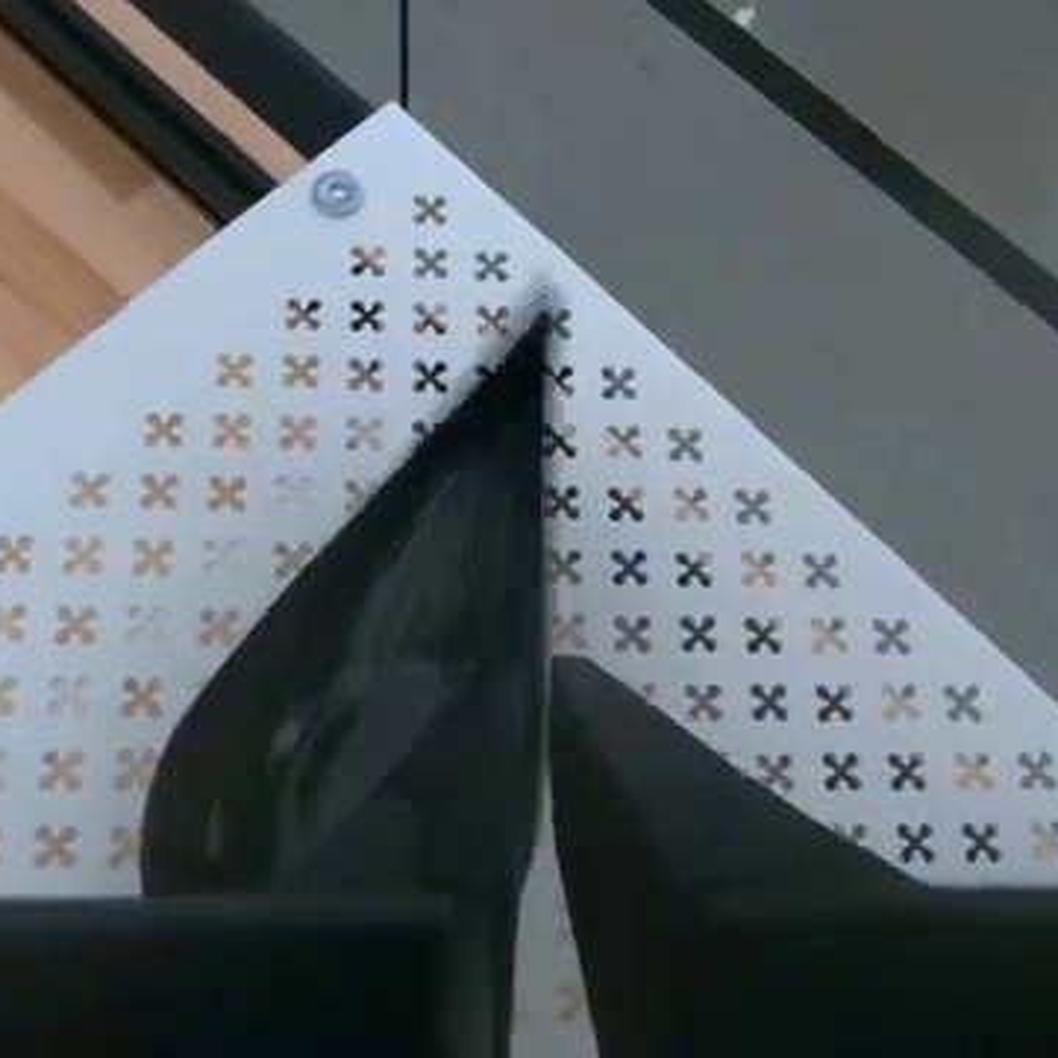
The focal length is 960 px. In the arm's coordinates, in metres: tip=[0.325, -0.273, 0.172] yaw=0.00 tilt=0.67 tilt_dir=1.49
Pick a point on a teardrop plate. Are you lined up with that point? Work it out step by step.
Teardrop plate: pixel (404, 648)
Going straight down, the gripper lands at: (498, 738)
Offset right in the picture ≈ -0.016 m
Offset up in the picture ≈ 0.011 m
Picture right, in the arm's axes = (cos(yaw), sin(yaw)) = (cos(0.00), sin(0.00)) = (1.000, 0.000)
Picture up, in the arm's axes = (-sin(yaw), cos(yaw)) = (0.000, 1.000)
Move = offset right · picture right + offset up · picture up = -0.016 · (1.000, 0.000) + 0.011 · (0.000, 1.000) = (-0.016, 0.011) m
New position = tip + move = (0.325, -0.273) + (-0.016, 0.011) = (0.309, -0.262) m
Distance to move = √((-0.016)² + 0.011²) = 0.019 m
Lined up (within 0.02 m)? 0.019 < 0.02, so yes
